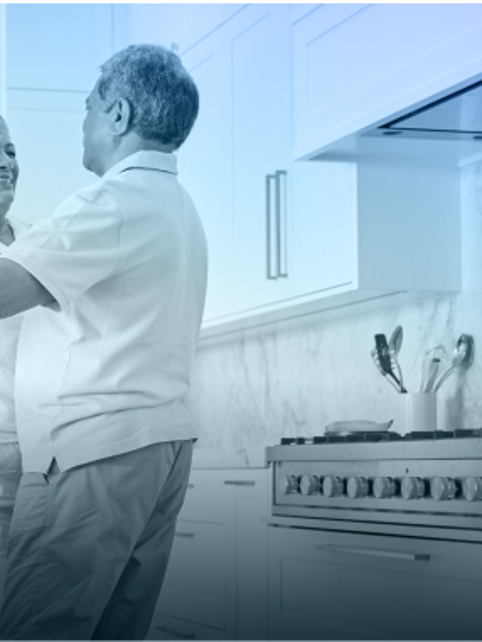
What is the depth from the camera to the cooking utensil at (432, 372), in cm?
296.8
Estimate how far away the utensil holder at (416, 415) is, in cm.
288.1
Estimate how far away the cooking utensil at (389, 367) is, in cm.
303.3
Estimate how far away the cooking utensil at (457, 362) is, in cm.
288.9
